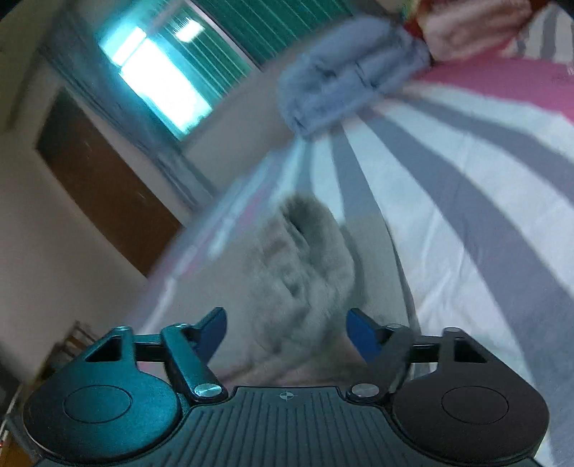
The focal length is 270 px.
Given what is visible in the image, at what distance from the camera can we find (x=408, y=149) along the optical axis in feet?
1.14

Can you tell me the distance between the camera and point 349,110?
723 millimetres

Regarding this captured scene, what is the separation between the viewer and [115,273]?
214.2cm

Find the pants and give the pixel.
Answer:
[308,266]

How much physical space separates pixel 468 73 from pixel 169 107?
309.1 cm

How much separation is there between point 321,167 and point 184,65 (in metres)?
3.08

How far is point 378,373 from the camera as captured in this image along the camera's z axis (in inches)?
2.44

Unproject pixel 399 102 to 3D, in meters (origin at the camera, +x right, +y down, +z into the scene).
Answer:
(0.265, -0.346, 0.538)

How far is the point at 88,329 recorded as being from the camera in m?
1.70

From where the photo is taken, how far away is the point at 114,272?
213.8 cm

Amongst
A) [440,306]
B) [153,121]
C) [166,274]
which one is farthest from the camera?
[153,121]

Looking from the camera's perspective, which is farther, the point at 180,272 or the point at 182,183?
the point at 182,183

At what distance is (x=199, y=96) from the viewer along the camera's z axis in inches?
106.69

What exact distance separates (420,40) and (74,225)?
9.175ft

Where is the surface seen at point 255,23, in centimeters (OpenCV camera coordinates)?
(-38.9, -252.1, 222.2)

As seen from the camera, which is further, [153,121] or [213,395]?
[153,121]

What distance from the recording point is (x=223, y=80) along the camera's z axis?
261.2cm

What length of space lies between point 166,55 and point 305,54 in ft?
9.14
